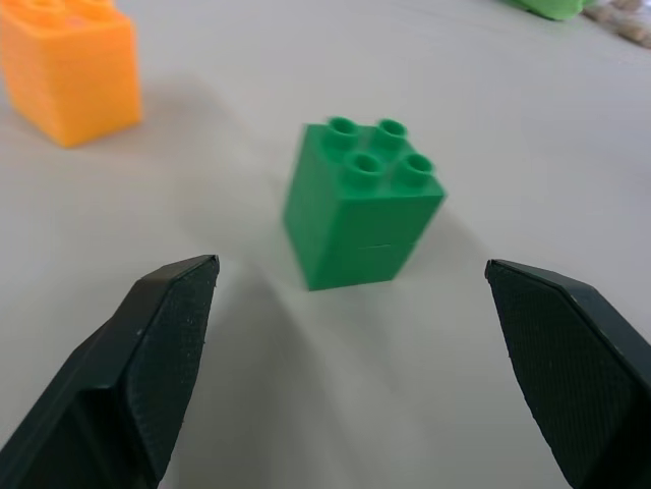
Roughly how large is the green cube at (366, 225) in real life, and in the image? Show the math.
Actual size: about 5.2 cm
Edge pixels: (352, 122), (374, 282)
Apparent size = sqrt((374 - 352)^2 + (282 - 122)^2) = 162 px
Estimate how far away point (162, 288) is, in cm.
7.1
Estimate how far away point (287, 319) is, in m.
0.117
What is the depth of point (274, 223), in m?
0.140
